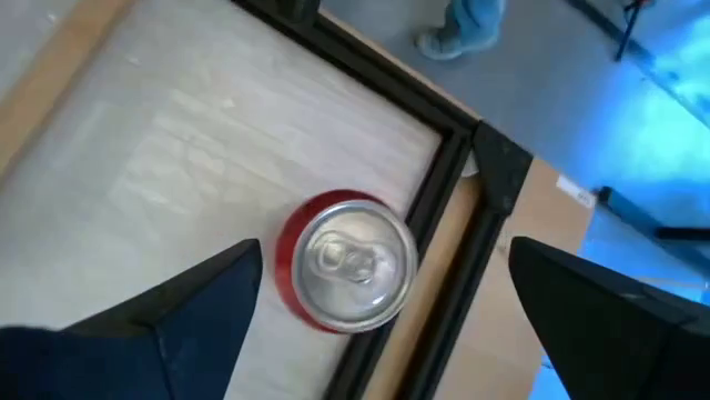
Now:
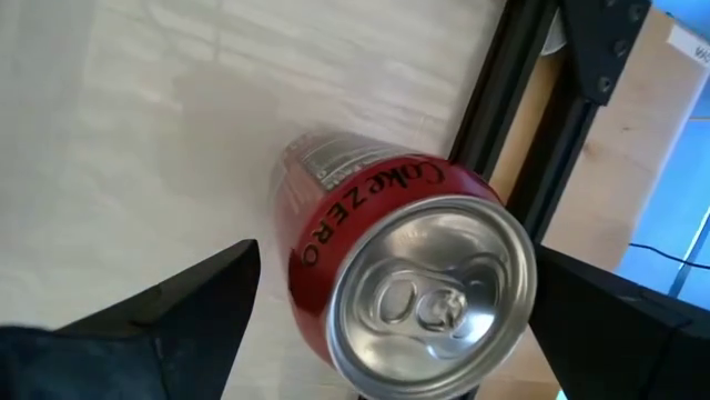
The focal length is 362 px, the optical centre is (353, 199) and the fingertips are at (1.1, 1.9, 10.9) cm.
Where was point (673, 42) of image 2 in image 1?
[561, 187]
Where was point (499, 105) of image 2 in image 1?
[431, 202]
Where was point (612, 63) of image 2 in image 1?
[511, 189]
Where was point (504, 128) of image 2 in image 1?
[435, 223]
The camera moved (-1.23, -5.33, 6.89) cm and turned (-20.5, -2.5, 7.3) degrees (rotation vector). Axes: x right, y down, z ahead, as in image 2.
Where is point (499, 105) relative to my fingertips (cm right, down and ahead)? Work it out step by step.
Same point in image 1: (431, 202)
Lens distortion: small
With the camera's turn undone = (431, 202) rotated by (20.5, 2.5, -7.3) degrees = (445, 54)
Disparity in x = 445 - 499 = -54 px
Pixels from centre = 445 - 353 = 92 px
Depth = (focal length · move right - pixels from centre · move ahead) / disparity = (362 · (-1.23) - 92 · 6.89) / (-54) = (-445.26 - 633.88) / (-54) = -1079.14 / (-54) = 20.0 cm
Right of the camera = (x - centre x) · depth / focal length = (499 - 353) · 20.0 / 362 = 8.1 cm
Down from the camera = (y - centre y) · depth / focal length = (105 - 199) · 20.0 / 362 = -5.2 cm
Offset = (right, down, depth) - fingertips = (8.1, -5.2, 20.0) - (1.1, 1.9, 10.9) = (7.0, -7.1, 9.1) cm
Between the fingers? no
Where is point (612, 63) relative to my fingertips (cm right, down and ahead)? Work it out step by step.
Same point in image 1: (511, 189)
Lens distortion: small
With the camera's turn undone = (511, 189) rotated by (20.5, 2.5, -7.3) degrees = (534, 26)
Disparity in x = 534 - 612 = -78 px
Pixels from centre = 534 - 353 = 181 px
Depth = (focal length · move right - pixels from centre · move ahead) / disparity = (362 · (-1.23) - 181 · 6.89) / (-78) = (-445.26 - 1247.09) / (-78) = -1692.35 / (-78) = 21.7 cm
Right of the camera ≈ 15.7 cm
Down from the camera ≈ -8.3 cm
Offset = (right, down, depth) - fingertips = (15.7, -8.3, 21.7) - (1.1, 1.9, 10.9) = (14.6, -10.2, 10.8) cm
Between the fingers? no
